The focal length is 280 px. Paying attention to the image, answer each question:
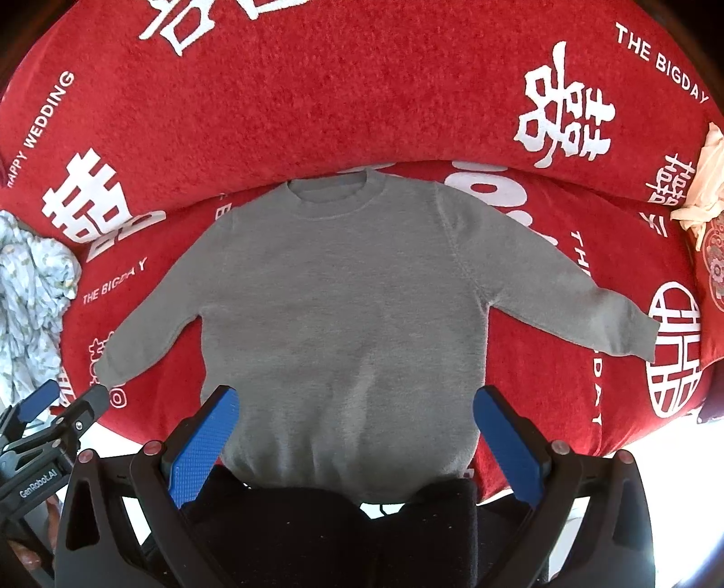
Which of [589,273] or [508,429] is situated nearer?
[508,429]

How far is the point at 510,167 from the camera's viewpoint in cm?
35.9

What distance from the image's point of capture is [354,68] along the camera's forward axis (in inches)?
8.71

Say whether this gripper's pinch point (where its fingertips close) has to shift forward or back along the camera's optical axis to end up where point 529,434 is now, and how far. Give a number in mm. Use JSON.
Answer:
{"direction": "back", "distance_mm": 56}

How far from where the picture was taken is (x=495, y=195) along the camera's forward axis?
1.228 feet

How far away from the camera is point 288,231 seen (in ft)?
1.300

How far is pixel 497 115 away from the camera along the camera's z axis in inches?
10.26

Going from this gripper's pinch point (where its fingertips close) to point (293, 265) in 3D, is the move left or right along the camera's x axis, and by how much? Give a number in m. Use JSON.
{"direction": "left", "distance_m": 0.091}

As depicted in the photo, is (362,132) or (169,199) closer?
(362,132)

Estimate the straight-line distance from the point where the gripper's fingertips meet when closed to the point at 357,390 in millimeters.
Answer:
218

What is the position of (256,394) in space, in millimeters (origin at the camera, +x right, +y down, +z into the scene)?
(-136, 122, 345)

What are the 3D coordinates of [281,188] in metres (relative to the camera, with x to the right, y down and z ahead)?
(-0.124, -0.186, 0.415)

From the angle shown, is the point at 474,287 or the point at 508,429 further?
the point at 474,287

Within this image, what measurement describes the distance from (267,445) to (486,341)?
1.058 feet

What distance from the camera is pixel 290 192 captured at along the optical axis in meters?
0.410

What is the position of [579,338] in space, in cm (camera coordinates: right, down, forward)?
(32.0, 5.1, 30.9)

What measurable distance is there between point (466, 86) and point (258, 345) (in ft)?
1.381

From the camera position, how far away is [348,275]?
0.369 metres

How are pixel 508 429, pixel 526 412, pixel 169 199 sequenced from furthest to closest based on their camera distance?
pixel 169 199, pixel 526 412, pixel 508 429

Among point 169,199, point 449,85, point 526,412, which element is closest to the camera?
point 449,85

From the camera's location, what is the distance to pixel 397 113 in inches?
10.95

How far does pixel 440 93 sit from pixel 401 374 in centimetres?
34.3

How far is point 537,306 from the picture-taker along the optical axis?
325 millimetres

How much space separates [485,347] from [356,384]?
16.8 centimetres

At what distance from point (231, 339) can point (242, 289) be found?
7.5cm

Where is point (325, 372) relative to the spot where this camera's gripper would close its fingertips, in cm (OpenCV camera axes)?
(-4.2, 5.1, 21.3)

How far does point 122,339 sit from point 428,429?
0.588 metres
